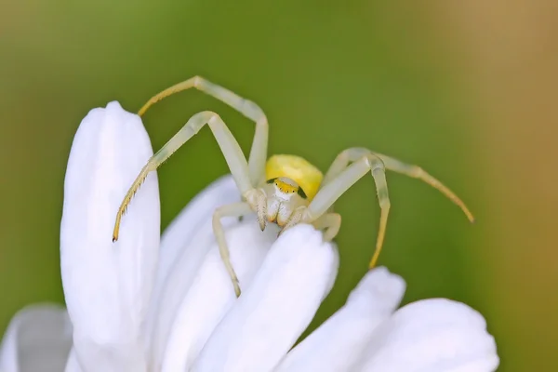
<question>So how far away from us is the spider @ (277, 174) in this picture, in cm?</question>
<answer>6.5 centimeters</answer>
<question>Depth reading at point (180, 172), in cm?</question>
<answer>7.5 centimeters</answer>
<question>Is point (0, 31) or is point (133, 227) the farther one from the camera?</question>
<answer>point (0, 31)</answer>
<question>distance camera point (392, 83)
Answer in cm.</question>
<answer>8.2 centimeters</answer>
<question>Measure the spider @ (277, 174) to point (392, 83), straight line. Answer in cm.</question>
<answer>2.0 centimeters</answer>
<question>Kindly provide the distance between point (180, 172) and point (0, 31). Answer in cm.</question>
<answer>1.6 centimeters</answer>
